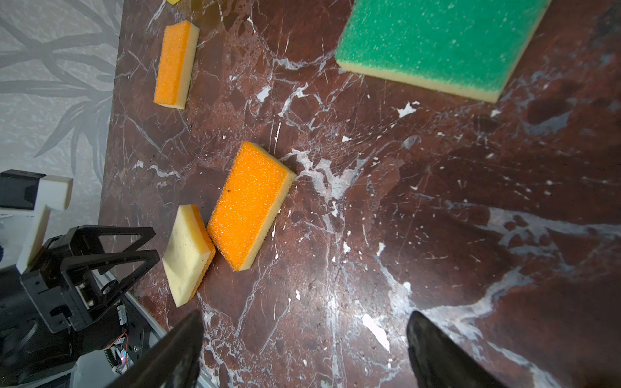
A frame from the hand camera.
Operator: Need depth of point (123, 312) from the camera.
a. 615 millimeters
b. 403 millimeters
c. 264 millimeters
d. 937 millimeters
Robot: b
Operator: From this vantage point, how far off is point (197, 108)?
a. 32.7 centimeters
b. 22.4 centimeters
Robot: a
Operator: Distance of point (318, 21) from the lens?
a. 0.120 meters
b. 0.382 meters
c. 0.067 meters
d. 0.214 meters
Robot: d
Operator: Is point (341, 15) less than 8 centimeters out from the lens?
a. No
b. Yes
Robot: a
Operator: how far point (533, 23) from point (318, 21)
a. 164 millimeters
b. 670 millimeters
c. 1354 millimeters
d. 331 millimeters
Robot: a
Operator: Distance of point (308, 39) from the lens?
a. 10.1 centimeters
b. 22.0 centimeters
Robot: b
